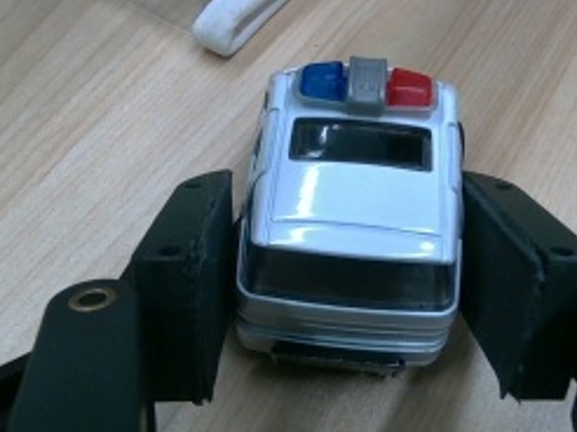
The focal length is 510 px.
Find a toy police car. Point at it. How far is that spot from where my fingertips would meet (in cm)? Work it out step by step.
Where the fingertips would meet: at (334, 210), depth: about 10.8 cm
Toy police car: at (353, 217), depth: about 8.1 cm
Ahead = object depth - fingertip depth = 8.1 - 10.8 = -2.7 cm
Right of the fingertips: about 0.2 cm
Down from the fingertips: about 0.2 cm
Distance = sqrt(ahead^2 + right^2 + down^2) = sqrt((-2.7)^2 + 0.2^2 + 0.2^2) = 2.7 cm
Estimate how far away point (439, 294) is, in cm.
8.0
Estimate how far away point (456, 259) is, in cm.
8.1
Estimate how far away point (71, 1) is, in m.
0.145
